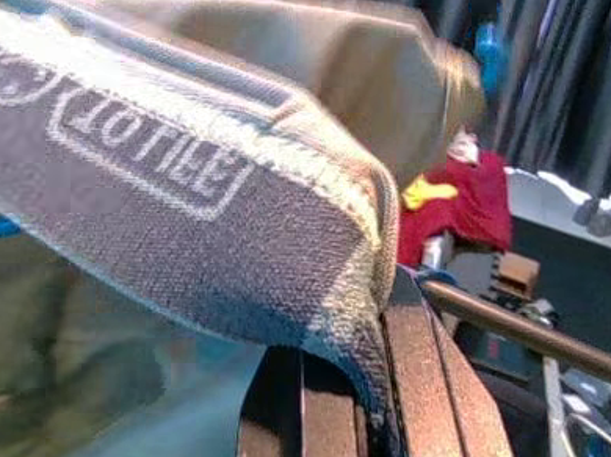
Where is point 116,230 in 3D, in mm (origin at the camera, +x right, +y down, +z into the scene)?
(-27, 0, 91)

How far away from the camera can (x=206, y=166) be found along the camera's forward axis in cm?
9.1

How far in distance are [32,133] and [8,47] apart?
0.026m

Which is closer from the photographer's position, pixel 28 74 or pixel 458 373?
pixel 458 373

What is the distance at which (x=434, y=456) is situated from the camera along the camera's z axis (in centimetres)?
7.0

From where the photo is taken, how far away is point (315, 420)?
73 mm

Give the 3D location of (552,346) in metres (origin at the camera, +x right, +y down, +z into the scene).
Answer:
(0.179, 0.086, 0.473)

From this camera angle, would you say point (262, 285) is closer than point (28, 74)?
Yes

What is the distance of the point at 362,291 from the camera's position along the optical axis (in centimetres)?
7.9

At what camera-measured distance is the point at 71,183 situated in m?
0.097

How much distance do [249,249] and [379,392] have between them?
0.024 meters

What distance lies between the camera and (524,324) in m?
0.475

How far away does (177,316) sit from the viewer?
85 mm

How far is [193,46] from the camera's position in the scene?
0.125 m

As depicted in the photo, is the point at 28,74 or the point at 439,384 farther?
the point at 28,74

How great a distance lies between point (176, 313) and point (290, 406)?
0.066ft

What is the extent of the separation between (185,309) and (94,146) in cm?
3.3

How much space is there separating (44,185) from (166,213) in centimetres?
2.4

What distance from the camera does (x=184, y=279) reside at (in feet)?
0.279

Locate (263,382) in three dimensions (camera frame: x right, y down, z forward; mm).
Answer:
(-5, 19, 80)

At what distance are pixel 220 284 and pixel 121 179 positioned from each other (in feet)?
0.083
